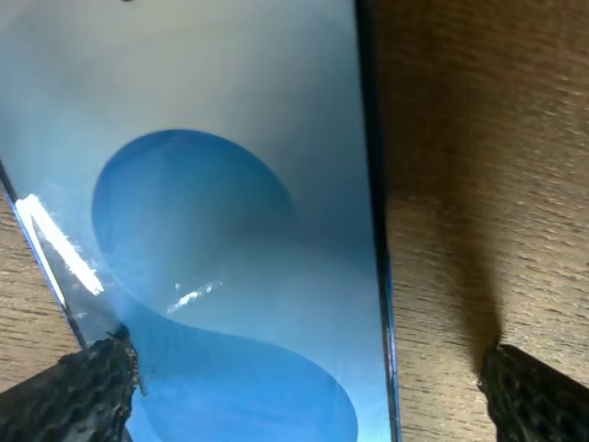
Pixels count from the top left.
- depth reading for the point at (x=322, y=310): 4 inches.
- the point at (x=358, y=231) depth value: 3 inches.
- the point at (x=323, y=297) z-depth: 3 inches.
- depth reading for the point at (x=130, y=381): 4 inches.
